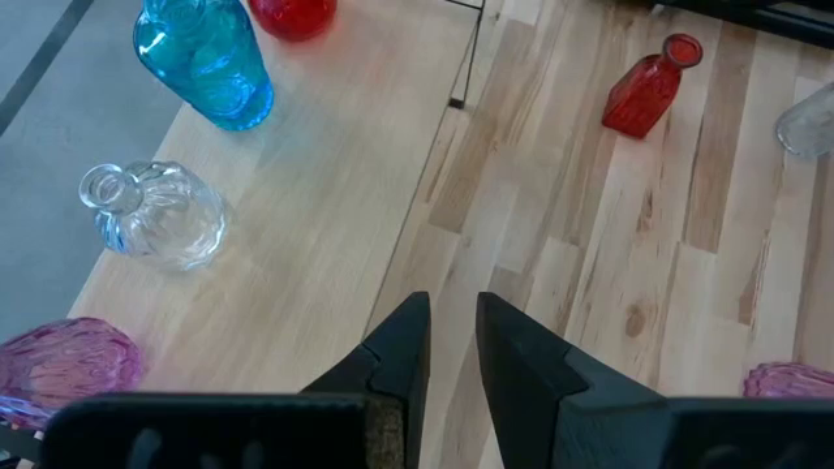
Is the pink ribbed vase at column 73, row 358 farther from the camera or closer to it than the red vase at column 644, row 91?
Closer
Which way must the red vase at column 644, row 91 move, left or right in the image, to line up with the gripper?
Left
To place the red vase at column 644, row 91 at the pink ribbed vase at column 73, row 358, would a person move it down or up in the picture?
Down
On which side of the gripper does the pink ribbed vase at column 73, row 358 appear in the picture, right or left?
Left
